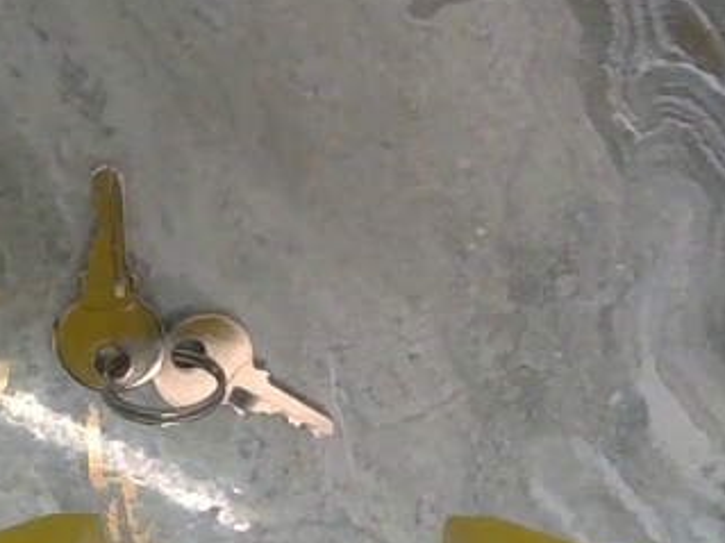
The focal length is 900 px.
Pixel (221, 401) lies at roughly 12.5 cm from the camera.
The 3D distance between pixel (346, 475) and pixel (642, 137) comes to 6.6 cm.
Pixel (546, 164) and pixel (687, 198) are 2.5 cm apart.
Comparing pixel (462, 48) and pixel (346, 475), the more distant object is pixel (346, 475).
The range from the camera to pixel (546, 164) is 12.8 cm.
